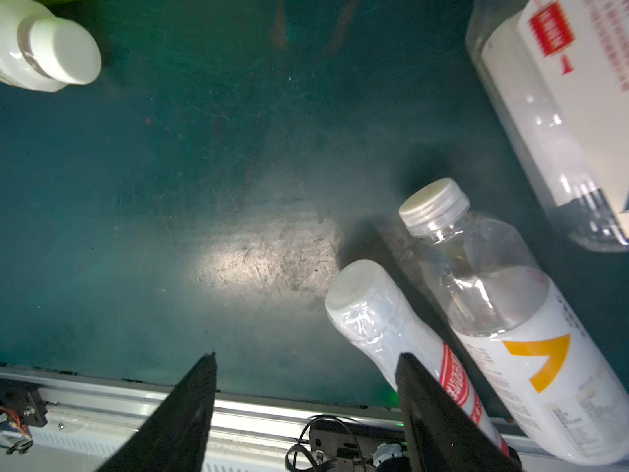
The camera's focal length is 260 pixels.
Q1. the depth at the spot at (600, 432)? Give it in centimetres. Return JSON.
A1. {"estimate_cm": 16.7}

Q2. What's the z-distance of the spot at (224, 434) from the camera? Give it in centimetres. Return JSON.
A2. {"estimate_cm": 34.1}

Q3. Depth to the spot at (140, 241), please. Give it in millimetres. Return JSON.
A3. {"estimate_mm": 265}

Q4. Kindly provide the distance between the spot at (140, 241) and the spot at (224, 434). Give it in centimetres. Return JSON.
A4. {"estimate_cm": 24.8}

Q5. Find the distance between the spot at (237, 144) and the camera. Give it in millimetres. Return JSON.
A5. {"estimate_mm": 215}

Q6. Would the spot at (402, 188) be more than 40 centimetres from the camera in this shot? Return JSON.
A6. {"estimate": false}

